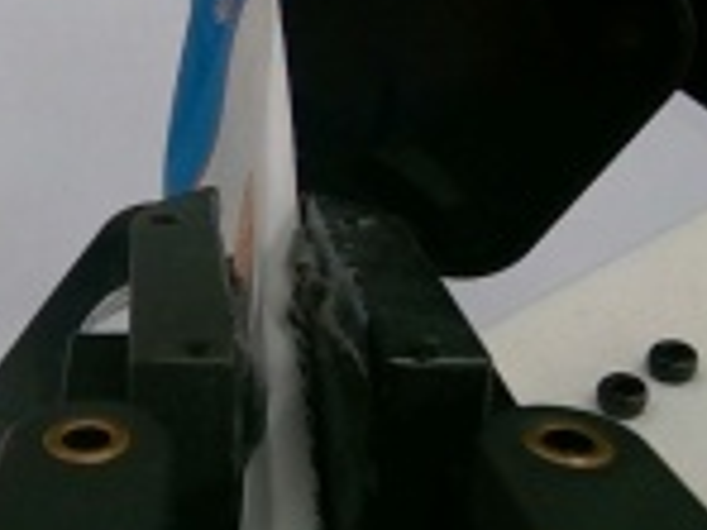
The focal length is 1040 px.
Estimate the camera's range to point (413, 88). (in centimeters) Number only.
20.5

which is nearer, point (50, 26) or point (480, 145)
point (480, 145)

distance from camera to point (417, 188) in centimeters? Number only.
21.4

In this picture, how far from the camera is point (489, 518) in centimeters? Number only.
7.4

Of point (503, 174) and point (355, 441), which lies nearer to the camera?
point (355, 441)

